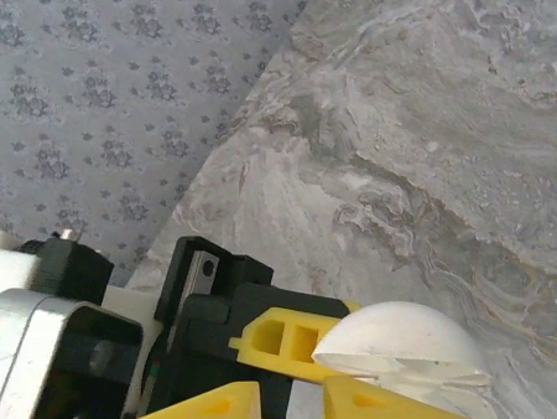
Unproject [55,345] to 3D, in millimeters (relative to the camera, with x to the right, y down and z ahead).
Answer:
(-51, 31, 110)

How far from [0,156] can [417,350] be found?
639mm

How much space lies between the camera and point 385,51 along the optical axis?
52.5 centimetres

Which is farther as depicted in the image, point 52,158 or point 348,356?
point 52,158

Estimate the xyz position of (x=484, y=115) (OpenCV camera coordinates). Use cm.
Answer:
(16.9, -7.7, 39.3)

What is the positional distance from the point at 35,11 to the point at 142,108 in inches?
6.77

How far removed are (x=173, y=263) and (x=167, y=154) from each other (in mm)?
562

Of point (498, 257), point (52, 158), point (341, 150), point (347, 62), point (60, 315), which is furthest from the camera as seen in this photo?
point (52, 158)

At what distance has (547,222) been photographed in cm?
31.6

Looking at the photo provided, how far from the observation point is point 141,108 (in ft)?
2.250

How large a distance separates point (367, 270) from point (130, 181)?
43.0cm

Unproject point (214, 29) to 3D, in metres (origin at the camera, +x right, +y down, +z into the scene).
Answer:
(-0.092, -0.260, 0.704)

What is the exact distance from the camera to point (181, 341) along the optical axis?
0.169m

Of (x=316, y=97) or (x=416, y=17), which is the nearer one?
(x=416, y=17)

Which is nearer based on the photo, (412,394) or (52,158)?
(412,394)

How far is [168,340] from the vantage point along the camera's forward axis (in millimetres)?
175

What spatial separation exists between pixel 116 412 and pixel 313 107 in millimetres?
477

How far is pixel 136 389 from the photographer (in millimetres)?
170

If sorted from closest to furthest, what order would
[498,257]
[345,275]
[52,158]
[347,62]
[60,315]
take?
[60,315] → [498,257] → [345,275] → [347,62] → [52,158]

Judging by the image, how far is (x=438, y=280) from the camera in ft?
1.159

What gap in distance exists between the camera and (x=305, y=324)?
0.153 metres

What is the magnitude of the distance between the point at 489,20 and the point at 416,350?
417 mm

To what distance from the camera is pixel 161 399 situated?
6.37 inches
